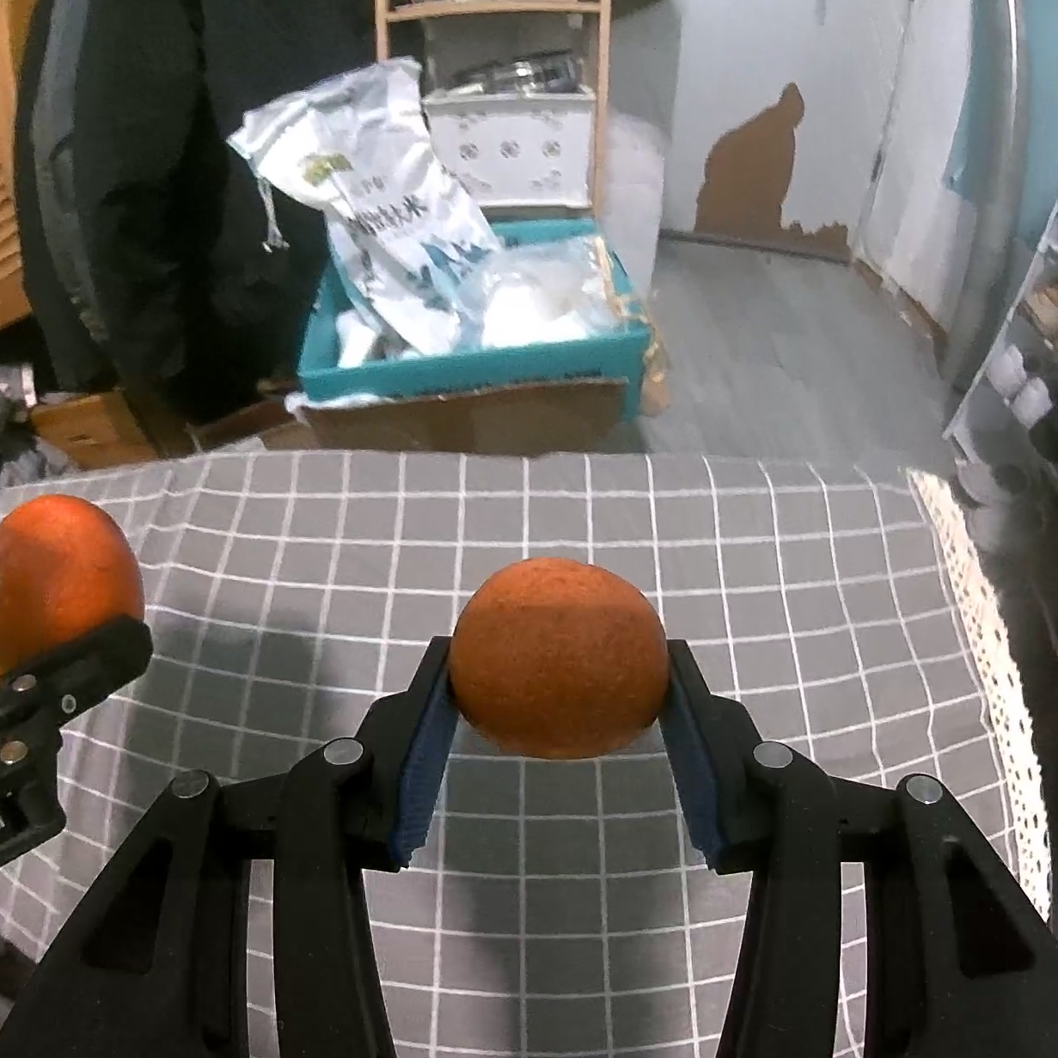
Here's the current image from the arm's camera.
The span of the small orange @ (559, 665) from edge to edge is 4.3 centimetres.
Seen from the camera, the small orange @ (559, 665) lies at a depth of 9.2 centimetres.
